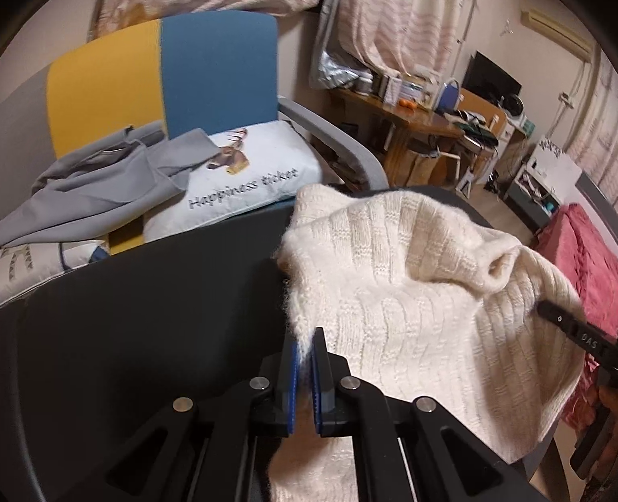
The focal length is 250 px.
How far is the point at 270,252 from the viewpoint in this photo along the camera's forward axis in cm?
29.5

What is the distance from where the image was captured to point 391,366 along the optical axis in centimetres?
16.2

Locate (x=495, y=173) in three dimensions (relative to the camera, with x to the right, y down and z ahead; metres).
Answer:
(1.828, -0.791, 1.816)

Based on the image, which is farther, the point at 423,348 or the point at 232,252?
the point at 232,252

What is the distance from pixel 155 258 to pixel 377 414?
0.983ft

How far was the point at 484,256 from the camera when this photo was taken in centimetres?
19.3

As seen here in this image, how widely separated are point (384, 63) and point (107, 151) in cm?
120.3

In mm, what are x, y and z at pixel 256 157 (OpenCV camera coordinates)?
(-132, -239, 582)

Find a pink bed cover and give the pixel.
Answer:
(588, 262)

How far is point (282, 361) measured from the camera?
8.7cm

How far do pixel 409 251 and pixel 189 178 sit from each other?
481 mm

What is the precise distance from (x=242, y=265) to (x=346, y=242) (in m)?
0.131

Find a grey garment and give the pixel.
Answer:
(92,189)

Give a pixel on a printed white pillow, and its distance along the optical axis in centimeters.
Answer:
(244, 177), 55.6 centimeters

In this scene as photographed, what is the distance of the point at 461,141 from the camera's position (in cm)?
116.0

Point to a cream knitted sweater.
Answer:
(409, 294)

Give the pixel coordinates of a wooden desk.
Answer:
[409,117]

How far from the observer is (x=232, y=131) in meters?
0.628

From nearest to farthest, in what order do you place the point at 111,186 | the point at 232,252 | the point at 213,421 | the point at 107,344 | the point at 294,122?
the point at 213,421, the point at 107,344, the point at 232,252, the point at 111,186, the point at 294,122

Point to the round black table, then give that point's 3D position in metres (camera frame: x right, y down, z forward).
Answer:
(128, 330), at (-0.192, 0.081, 0.200)

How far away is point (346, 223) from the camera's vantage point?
0.215 m

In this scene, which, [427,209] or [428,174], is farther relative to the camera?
[428,174]

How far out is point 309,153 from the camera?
0.642m
